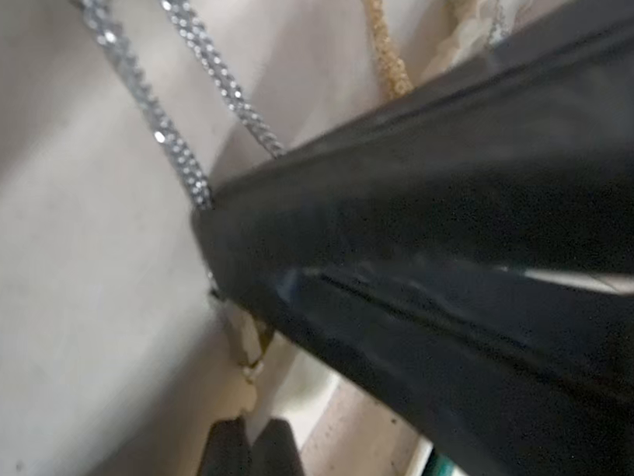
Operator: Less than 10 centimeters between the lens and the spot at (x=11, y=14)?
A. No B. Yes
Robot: B
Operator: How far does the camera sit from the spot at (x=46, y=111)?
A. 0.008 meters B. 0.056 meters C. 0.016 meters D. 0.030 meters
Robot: B
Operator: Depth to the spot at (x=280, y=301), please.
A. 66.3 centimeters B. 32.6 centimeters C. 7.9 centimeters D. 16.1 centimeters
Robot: C
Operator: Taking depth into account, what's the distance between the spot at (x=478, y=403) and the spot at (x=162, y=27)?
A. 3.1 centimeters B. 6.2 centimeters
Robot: B
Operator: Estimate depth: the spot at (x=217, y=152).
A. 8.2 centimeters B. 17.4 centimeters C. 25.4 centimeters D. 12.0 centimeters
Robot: A
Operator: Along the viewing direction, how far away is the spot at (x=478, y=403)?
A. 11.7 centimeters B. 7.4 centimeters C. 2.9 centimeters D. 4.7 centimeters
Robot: B
